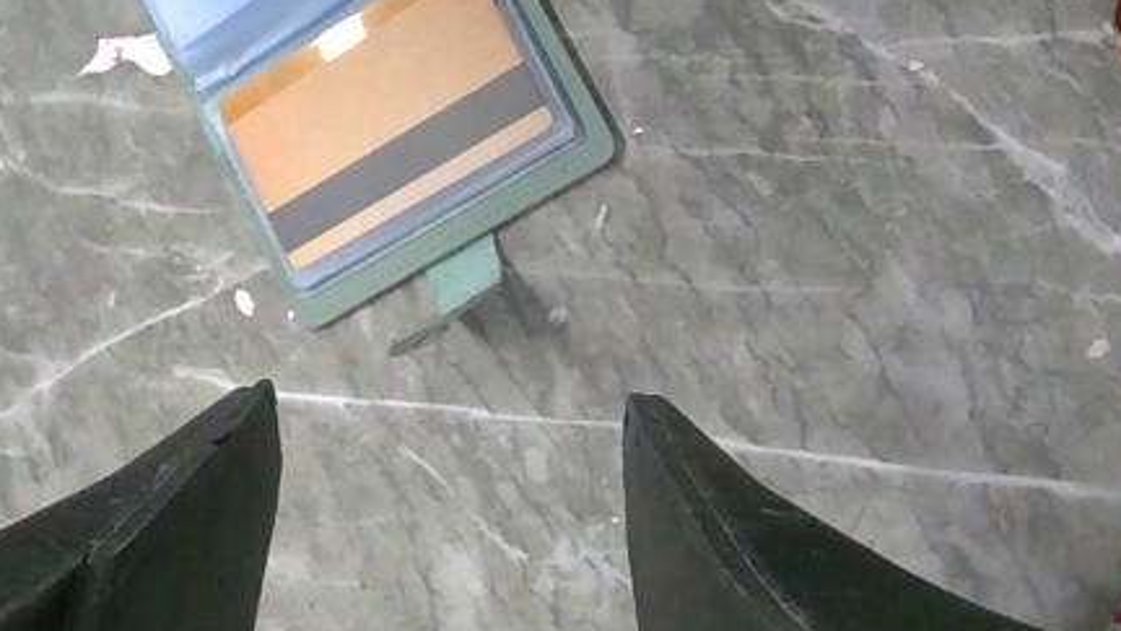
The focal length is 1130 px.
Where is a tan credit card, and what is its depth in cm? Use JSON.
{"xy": [400, 99], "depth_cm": 30.5}
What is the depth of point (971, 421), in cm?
27.3
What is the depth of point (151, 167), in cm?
34.1
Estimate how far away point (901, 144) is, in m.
0.275
